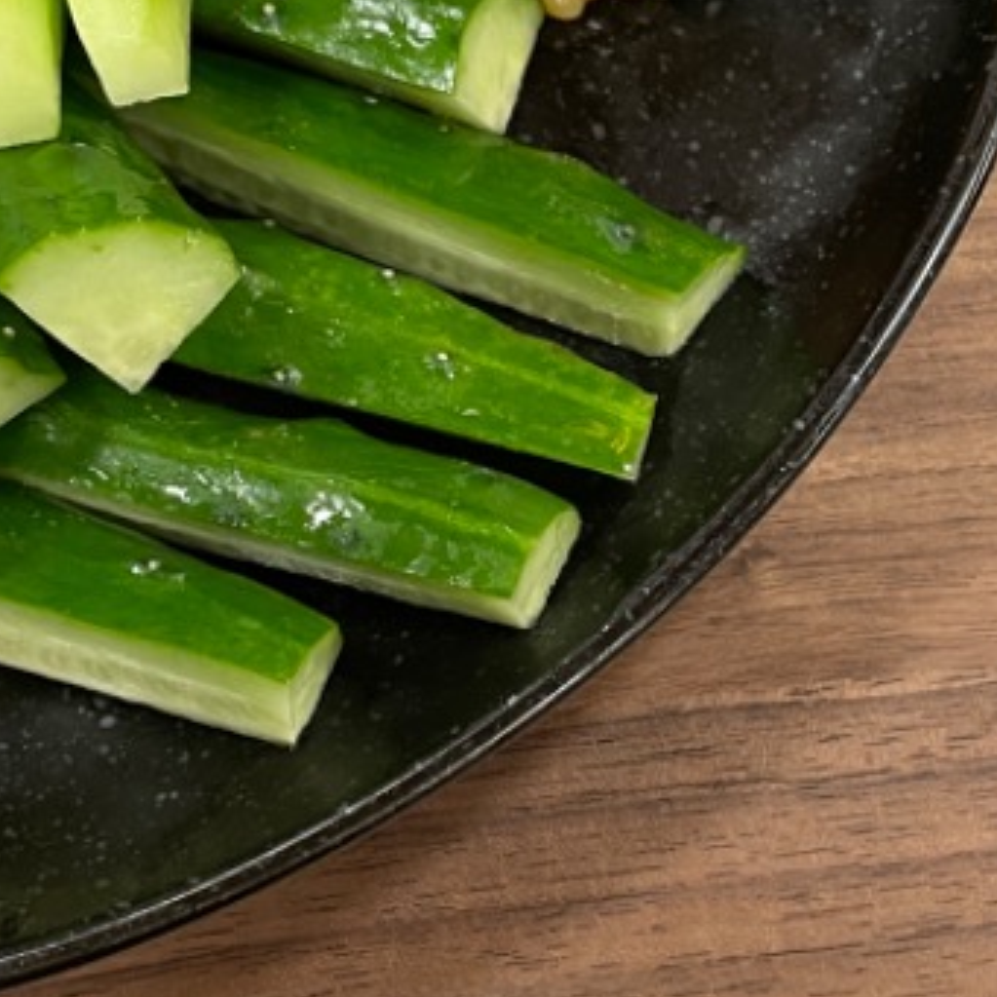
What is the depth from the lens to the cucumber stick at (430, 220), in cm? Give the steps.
Edges: (120, 111), (709, 313)
True size across the line of sight ≈ 6.3 cm
Size in the image = √((709 - 120)² + (313 - 111)²) = 623 px
Focal length ≈ 2690 px
Depth = focal length · true size / size in the image = 2690 · 6.3 / 623 = 27.2 cm
